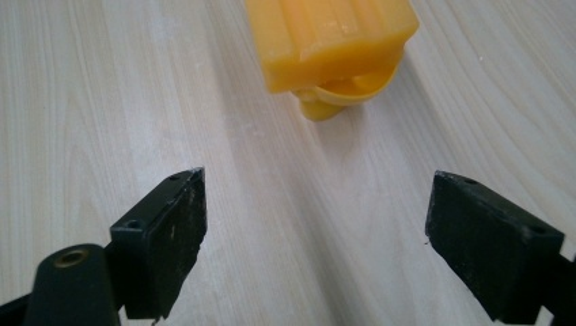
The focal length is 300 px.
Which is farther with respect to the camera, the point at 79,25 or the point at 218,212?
the point at 79,25

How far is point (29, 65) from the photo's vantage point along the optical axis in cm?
23.4

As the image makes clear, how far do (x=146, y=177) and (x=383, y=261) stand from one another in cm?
16.5

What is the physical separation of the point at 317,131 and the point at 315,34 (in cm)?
8.7

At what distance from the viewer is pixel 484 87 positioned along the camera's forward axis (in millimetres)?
212

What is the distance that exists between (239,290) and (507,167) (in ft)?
0.622

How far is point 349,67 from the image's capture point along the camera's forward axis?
14.0 centimetres

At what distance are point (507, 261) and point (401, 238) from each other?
0.121 meters

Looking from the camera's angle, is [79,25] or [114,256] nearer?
[114,256]

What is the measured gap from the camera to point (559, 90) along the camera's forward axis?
0.209 m

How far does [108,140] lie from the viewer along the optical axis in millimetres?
212

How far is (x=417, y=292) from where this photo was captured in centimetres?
17.3

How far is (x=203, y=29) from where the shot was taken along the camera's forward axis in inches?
9.35

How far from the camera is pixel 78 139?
0.700ft

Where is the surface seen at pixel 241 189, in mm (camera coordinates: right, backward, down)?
(-31, -196, 18)

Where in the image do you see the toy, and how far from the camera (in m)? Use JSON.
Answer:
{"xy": [329, 41], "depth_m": 0.125}

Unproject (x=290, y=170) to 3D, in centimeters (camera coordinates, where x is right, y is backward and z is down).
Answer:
(0.2, -19.9, 0.5)

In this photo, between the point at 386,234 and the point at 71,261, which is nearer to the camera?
the point at 71,261
